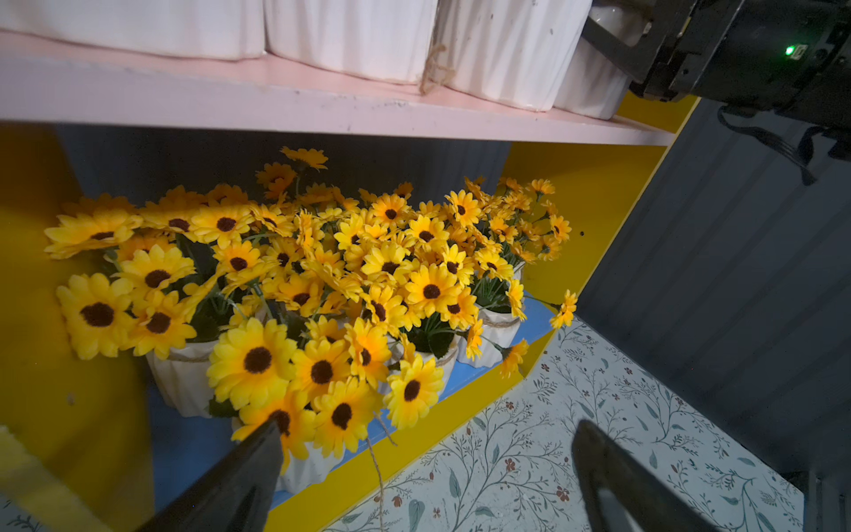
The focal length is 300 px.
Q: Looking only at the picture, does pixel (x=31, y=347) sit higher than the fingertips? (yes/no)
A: yes
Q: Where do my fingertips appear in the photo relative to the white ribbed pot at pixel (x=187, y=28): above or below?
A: below
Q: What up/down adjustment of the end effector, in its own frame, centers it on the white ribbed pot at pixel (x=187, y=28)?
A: 10.6cm up
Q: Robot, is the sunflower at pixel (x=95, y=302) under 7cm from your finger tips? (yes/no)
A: no
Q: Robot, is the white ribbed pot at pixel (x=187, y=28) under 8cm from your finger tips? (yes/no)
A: no
